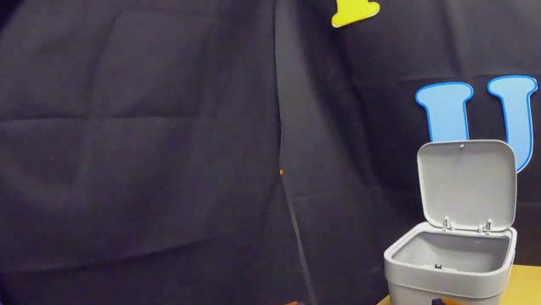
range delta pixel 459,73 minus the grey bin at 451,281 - 11.0in
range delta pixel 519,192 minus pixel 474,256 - 3.2in
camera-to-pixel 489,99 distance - 19.8in
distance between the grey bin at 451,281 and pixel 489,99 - 20.7in
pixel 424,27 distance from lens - 23.8in
